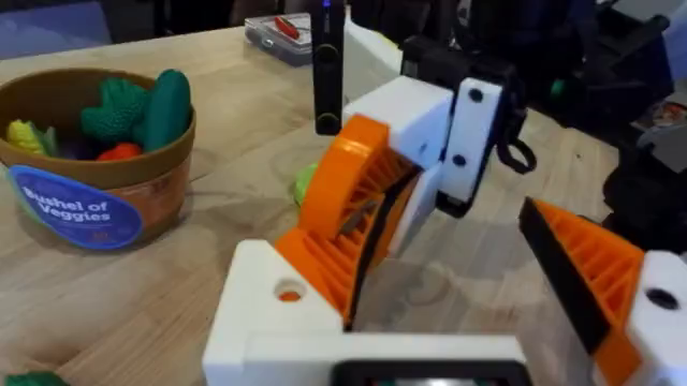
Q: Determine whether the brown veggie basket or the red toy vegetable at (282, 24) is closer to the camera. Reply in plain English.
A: That would be the brown veggie basket.
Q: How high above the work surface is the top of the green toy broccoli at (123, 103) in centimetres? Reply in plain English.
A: It reaches 10.2 centimeters.
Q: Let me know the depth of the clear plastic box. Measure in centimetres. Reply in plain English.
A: 72.0 centimeters, roughly.
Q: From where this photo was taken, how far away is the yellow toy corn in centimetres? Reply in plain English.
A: The yellow toy corn sits about 27.6 centimeters away.
